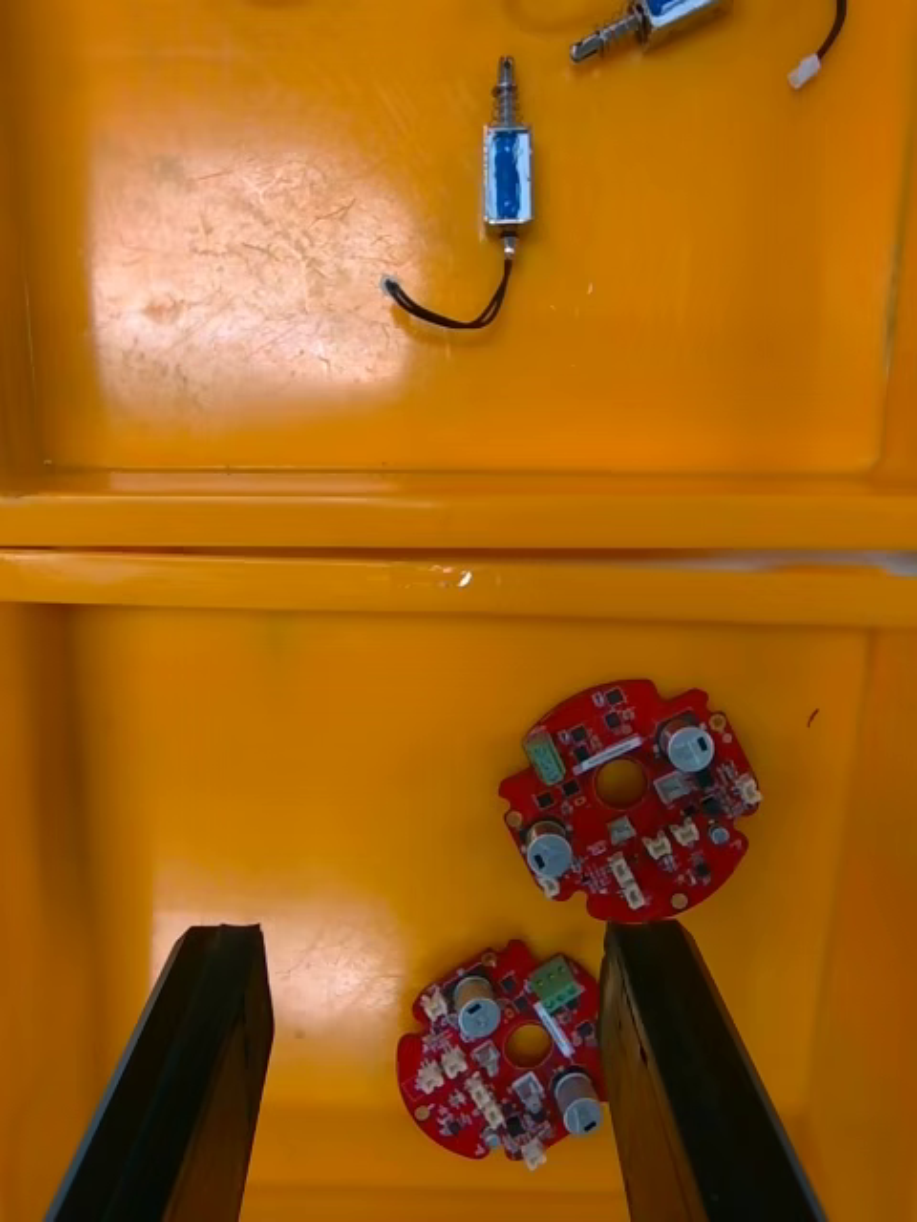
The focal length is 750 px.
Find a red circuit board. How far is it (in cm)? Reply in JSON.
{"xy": [679, 842], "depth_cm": 27.5}
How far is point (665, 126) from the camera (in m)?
0.247
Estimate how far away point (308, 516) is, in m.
0.207
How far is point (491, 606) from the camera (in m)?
0.212
